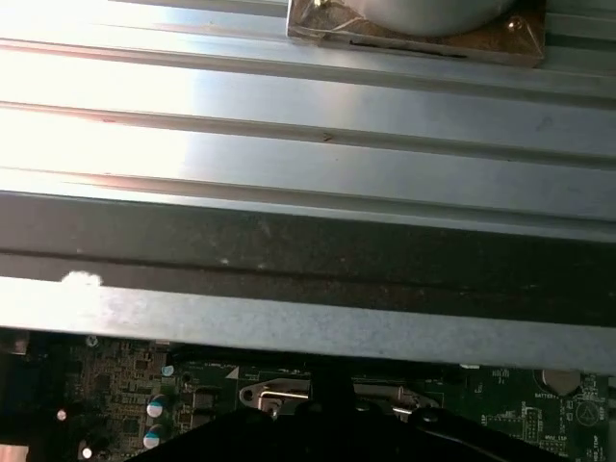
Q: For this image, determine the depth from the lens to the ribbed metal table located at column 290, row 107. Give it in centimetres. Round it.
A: 23 centimetres
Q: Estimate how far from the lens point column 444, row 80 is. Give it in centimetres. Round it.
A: 24 centimetres
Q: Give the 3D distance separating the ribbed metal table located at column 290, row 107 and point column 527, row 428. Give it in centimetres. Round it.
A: 22 centimetres
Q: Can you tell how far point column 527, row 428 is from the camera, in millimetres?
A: 198 millimetres
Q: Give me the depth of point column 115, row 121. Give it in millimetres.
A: 230 millimetres
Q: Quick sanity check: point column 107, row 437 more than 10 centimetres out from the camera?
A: yes
